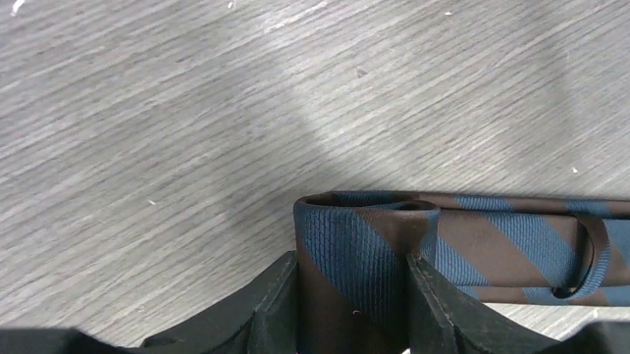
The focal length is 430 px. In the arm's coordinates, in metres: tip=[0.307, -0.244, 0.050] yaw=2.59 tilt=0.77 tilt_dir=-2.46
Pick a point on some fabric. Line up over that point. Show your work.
Fabric: pixel (525, 250)
Where the gripper would land: (350, 261)
Offset right in the image ≈ 0.092 m
Offset up in the image ≈ -0.009 m (measured parallel to the ground, though from here the point appears above the landing spot)
Image right, in the arm's axes = (cos(yaw), sin(yaw)) = (cos(2.59), sin(2.59)) = (-0.852, 0.524)
Image up, in the arm's axes = (-sin(yaw), cos(yaw)) = (-0.524, -0.852)
Move = offset right × image right + offset up × image up = 0.092 × (-0.852, 0.524) + (-0.009) × (-0.524, -0.852) = (-0.074, 0.056) m
New position = tip + move = (0.307, -0.244) + (-0.074, 0.056) = (0.233, -0.188) m
Distance to move = √((-0.074)² + 0.056²) = 0.093 m
Lined up to begin with (within 0.02 m)? 0.093 ≥ 0.02, so no
